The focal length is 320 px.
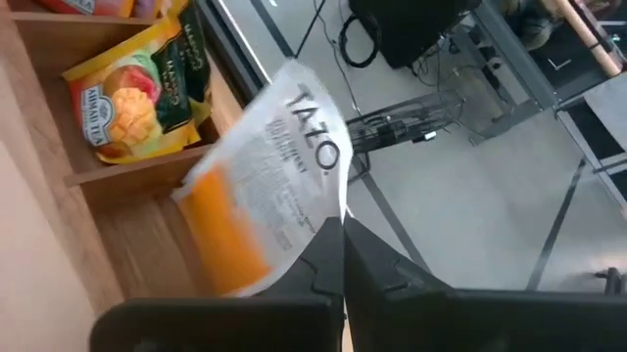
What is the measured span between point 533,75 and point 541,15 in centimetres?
61.1

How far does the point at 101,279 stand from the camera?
0.365 feet

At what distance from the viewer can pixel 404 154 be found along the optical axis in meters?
1.760

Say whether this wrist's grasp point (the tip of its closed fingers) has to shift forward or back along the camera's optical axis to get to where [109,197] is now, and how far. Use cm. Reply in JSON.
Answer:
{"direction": "forward", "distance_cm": 3.3}

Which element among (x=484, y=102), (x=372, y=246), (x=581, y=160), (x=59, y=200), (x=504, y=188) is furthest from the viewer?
(x=581, y=160)

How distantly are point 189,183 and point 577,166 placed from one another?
427.7 centimetres

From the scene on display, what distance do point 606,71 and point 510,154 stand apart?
97.4cm

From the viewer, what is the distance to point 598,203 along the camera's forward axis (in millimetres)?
3179

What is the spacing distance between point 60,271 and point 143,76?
98 millimetres

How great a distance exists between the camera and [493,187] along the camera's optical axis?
7.126 ft

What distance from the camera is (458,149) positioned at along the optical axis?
2.113 meters

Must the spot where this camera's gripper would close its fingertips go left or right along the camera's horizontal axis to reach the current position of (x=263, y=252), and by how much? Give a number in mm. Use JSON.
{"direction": "left", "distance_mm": 30}

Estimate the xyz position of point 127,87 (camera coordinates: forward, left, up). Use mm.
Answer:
(154, 89, 44)

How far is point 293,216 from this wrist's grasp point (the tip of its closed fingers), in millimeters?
20

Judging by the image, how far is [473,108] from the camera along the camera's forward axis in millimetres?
2424

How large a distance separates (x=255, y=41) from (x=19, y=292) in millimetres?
1509

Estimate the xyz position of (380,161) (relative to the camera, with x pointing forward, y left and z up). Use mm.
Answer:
(1624, -356, 82)

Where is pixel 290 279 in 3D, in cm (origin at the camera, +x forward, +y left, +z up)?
(6.4, 0.4, -2.1)

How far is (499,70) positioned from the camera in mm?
2254

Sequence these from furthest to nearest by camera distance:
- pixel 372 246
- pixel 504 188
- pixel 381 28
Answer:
pixel 504 188 → pixel 381 28 → pixel 372 246

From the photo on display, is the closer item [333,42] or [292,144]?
[292,144]

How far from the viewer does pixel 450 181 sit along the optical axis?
1907mm

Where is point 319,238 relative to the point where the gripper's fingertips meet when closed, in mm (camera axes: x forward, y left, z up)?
(-23, 8, 2)

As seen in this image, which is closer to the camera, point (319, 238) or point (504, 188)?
point (319, 238)

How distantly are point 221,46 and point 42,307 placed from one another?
7.17 inches

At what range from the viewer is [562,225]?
2.534 meters
